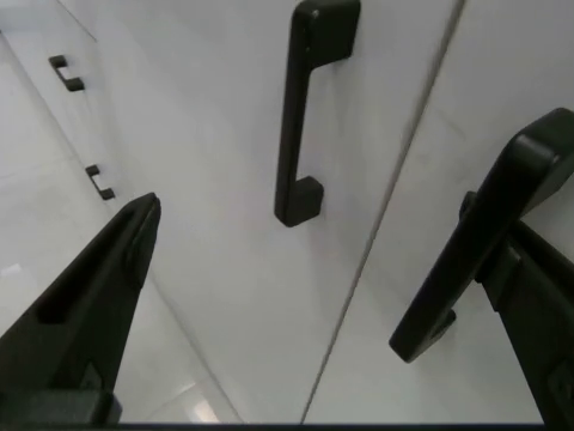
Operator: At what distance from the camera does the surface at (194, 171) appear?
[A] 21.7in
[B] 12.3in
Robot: B
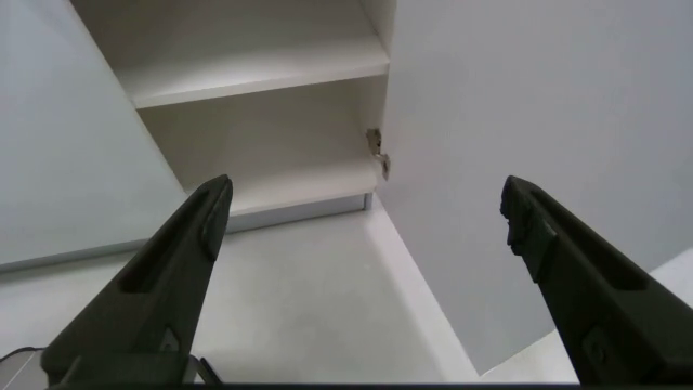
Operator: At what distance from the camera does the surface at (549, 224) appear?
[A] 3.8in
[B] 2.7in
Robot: A
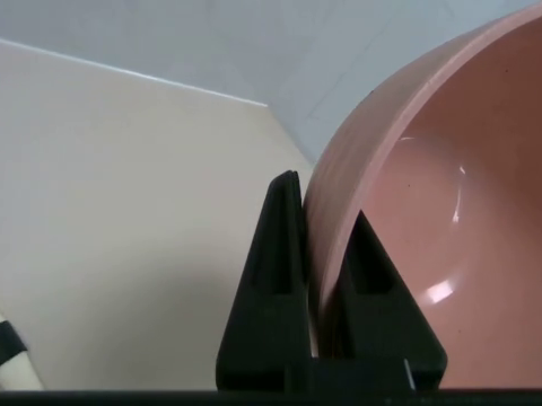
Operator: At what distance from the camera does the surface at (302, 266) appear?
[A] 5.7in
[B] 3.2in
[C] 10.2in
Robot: B
